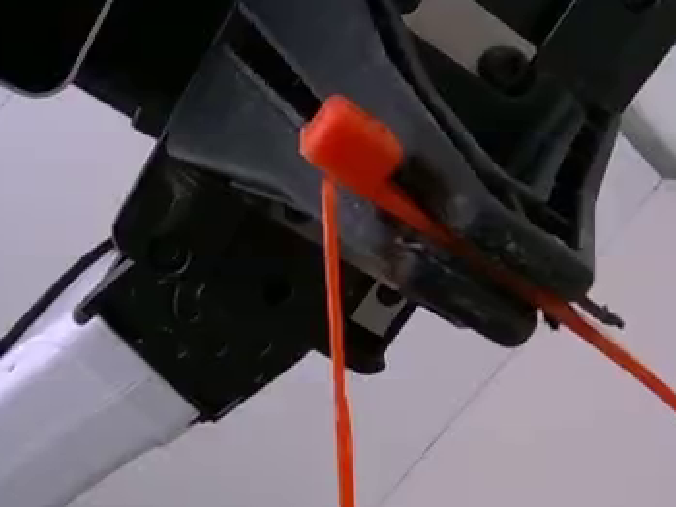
depth to the spot at (463, 459) - 84 cm
depth to the spot at (489, 134) - 12 cm
depth to the spot at (543, 237) - 7 cm
depth to the spot at (39, 219) - 78 cm
depth to the spot at (527, 163) - 12 cm
depth to the spot at (562, 74) - 14 cm
depth of the spot at (202, 504) - 86 cm
